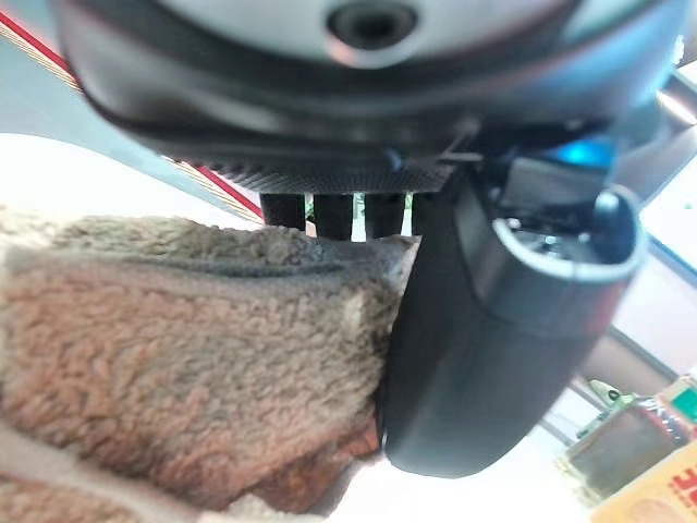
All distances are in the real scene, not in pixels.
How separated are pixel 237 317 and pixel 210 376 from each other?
0.015 m

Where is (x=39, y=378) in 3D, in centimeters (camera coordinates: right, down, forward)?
(-6.2, 2.0, 6.3)

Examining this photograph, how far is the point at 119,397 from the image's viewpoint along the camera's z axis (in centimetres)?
6.9

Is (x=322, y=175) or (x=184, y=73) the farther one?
(x=322, y=175)

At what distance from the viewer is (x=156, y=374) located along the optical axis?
7.1 centimetres

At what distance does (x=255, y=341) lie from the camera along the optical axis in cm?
7.4

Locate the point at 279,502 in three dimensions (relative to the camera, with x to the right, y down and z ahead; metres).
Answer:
(-0.021, 0.056, 0.081)

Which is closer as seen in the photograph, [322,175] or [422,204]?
[322,175]

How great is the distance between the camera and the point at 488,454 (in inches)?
2.67

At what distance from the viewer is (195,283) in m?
0.070

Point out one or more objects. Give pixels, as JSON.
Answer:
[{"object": "cloth", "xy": [186, 361]}]

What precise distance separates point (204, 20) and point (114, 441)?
80mm

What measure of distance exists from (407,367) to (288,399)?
0.099 ft

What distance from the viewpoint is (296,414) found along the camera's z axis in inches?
3.13

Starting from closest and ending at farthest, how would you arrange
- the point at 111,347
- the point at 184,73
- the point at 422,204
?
the point at 184,73
the point at 111,347
the point at 422,204

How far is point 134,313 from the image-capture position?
68mm

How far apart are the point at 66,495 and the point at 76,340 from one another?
1.19 inches

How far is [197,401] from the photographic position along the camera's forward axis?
0.074 meters
